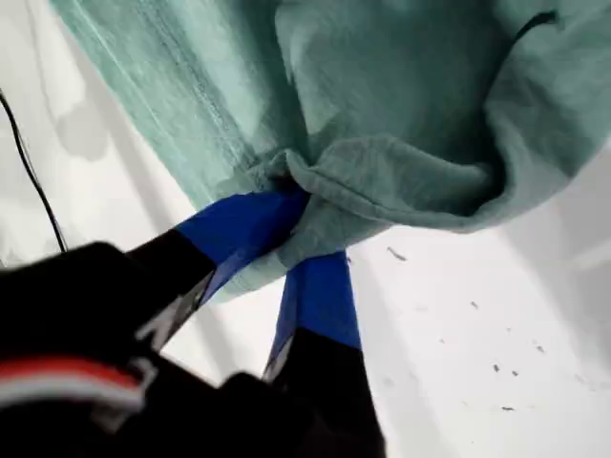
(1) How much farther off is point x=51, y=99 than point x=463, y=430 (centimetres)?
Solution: Approx. 12.3 cm.
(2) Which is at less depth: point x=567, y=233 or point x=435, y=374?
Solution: Point x=567, y=233.
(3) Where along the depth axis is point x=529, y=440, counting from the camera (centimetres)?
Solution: Approx. 25.4 cm.
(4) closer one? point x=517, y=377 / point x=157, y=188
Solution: Point x=517, y=377.
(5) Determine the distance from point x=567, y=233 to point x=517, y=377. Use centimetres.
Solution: Approx. 8.7 cm.
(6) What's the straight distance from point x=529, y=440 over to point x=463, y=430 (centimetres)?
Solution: Approx. 3.6 cm.
